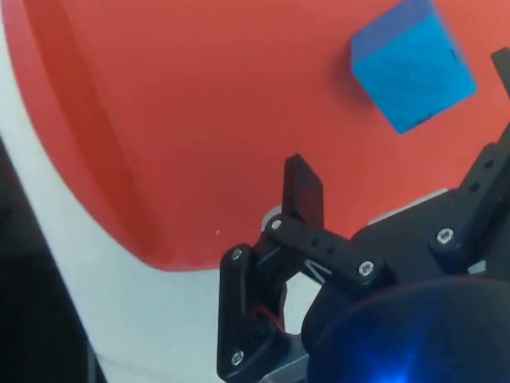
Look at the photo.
| breadth of the blue cube at (412,61) | 5 centimetres. |
| the red tray at (178,89) depth (from camera) | 37 centimetres. |
